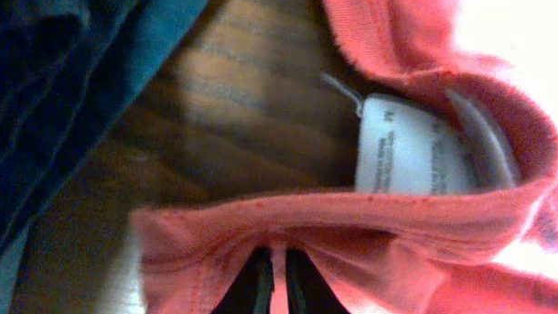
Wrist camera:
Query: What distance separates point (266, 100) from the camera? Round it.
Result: About 10 cm
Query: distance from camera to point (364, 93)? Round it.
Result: About 10 cm
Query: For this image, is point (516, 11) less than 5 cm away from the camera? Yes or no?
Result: No
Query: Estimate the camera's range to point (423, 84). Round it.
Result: About 9 cm
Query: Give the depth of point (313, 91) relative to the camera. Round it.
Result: About 10 cm
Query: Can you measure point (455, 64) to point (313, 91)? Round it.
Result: About 5 cm
